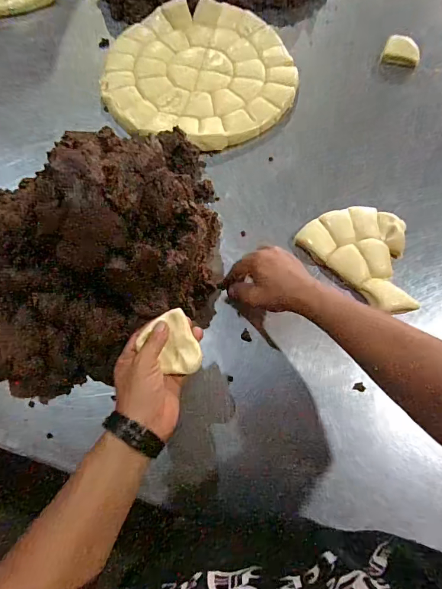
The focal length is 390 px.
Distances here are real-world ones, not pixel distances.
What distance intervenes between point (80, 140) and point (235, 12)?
520mm

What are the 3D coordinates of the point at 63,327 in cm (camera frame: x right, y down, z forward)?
(-19.8, 4.2, 48.2)

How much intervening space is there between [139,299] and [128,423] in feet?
0.501

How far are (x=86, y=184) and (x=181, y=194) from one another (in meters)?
0.121

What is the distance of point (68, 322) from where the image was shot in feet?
1.568

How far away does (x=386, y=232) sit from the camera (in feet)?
1.868

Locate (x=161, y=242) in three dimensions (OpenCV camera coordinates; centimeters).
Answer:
(-7.0, -6.1, 45.7)

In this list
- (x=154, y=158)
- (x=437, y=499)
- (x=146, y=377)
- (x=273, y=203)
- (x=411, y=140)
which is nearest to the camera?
(x=146, y=377)

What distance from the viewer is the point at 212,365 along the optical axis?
51.7 centimetres

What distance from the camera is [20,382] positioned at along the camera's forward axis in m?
0.492

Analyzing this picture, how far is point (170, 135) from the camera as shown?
0.595m

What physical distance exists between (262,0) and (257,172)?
0.396m

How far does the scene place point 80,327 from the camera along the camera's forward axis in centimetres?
47.9

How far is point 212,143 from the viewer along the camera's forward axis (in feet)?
2.085

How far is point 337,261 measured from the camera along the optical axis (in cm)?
55.9

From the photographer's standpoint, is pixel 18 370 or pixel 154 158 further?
pixel 18 370

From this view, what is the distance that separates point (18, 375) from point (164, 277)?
23.0cm

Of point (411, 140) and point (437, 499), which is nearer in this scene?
point (437, 499)

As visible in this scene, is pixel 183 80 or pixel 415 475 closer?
pixel 415 475

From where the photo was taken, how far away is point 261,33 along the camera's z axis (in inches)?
28.81

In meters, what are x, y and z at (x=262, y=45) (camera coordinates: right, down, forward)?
(0.076, -0.461, 0.719)

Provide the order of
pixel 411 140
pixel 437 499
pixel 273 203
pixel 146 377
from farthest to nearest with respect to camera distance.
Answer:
pixel 411 140
pixel 273 203
pixel 437 499
pixel 146 377

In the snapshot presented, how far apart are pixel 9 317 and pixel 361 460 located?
0.508 meters
